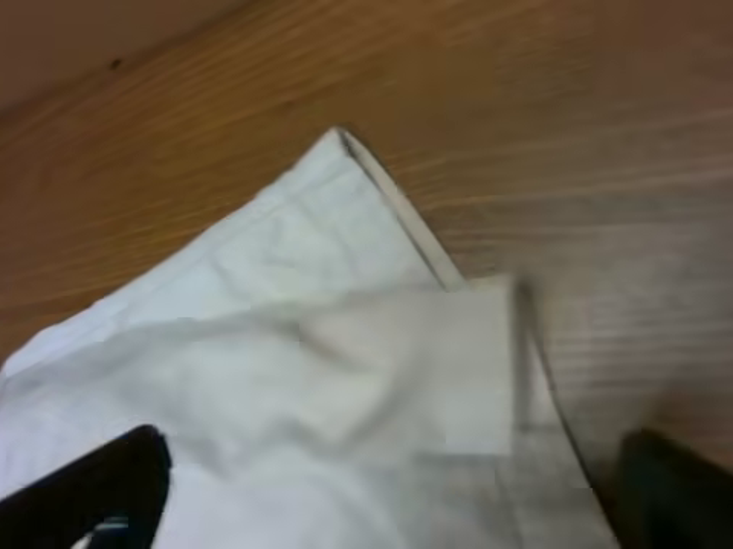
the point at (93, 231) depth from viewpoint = 13 in.
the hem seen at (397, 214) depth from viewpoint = 9 in.
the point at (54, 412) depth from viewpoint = 12 in.
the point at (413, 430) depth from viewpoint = 8 in.
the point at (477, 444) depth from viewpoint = 7 in.
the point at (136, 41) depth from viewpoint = 13 in.
